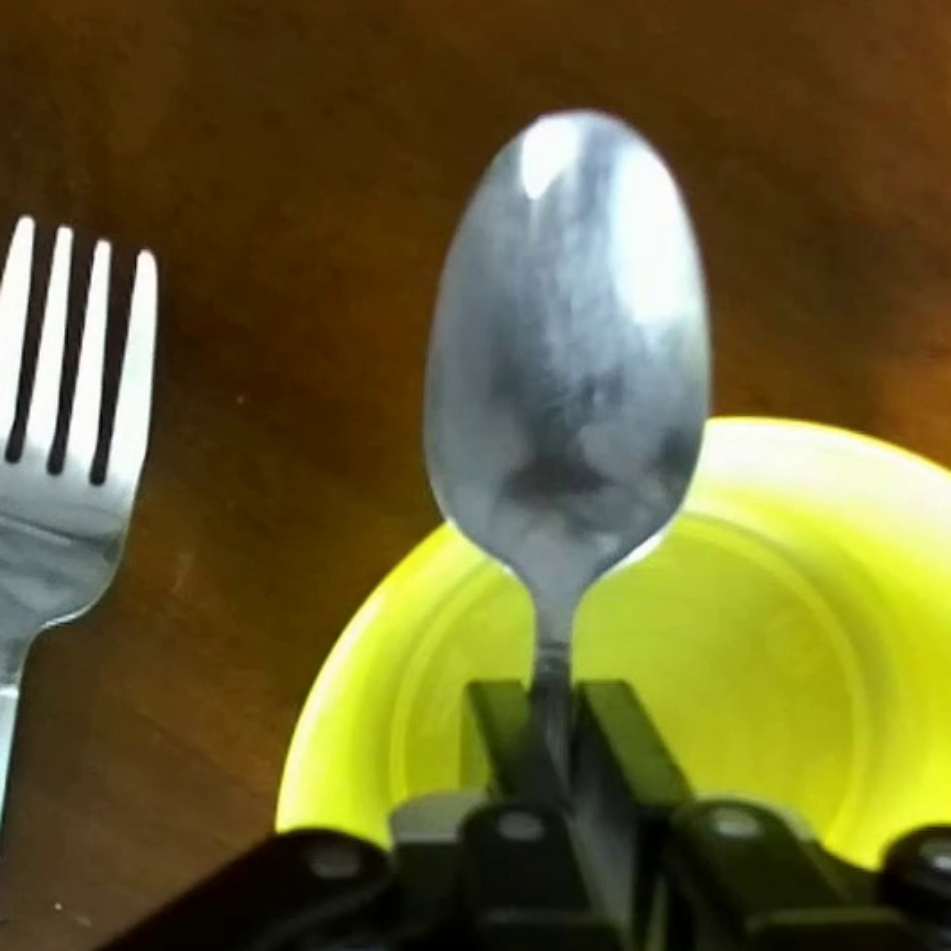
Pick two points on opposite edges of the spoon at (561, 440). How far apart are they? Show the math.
True size ≈ 3.2 cm
Edges: (424, 422), (694, 459)
Size in the image = √((694 - 424)² + (459 - 422)²) = 273 px
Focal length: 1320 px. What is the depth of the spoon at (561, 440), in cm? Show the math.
Depth = focal length · true size / size in the image = 1320 · 3.2 / 273 = 15.5 cm
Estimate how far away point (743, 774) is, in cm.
23.3
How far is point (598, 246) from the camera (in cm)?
14.6
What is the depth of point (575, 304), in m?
0.148
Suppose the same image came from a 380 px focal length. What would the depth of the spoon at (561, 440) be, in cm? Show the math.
Depth = focal length · true size / size in the image = 380 · 3.2 / 273 = 4.5 cm
